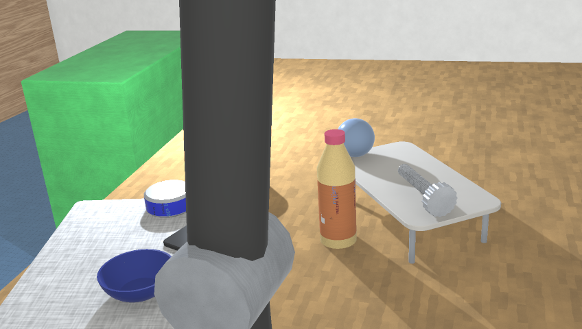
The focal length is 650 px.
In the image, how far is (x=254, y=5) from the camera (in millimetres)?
516

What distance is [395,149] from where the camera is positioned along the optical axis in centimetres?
115.0

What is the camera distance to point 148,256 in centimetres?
95.7

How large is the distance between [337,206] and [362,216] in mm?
128

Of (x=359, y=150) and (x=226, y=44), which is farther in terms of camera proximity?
(x=359, y=150)

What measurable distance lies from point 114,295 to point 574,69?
4.563ft

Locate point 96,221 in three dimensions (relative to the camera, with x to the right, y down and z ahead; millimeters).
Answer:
(-335, 98, 1126)

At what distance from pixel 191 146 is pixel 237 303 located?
6.02 inches

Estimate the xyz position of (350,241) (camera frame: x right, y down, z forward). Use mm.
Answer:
(91, 118, 1001)

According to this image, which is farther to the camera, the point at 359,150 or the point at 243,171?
the point at 359,150

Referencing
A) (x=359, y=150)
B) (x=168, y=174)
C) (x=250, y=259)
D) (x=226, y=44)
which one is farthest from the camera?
(x=168, y=174)

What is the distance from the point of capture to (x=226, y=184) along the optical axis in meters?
0.58

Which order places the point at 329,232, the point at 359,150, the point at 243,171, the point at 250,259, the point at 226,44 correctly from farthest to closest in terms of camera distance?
1. the point at 359,150
2. the point at 329,232
3. the point at 250,259
4. the point at 243,171
5. the point at 226,44

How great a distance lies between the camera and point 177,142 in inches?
56.73

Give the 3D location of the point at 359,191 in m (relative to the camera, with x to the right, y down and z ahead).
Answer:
(0.124, 0.049, 1.170)

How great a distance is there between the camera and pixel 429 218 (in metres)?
0.92

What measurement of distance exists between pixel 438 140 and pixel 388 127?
0.414 feet

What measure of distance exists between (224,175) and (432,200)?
41.9 cm

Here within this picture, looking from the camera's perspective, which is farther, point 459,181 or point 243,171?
point 459,181

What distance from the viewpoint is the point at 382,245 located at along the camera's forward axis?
1.00m

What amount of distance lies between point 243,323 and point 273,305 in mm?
271

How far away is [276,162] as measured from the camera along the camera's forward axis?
1.31m

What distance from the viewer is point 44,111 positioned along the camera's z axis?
2.12 meters
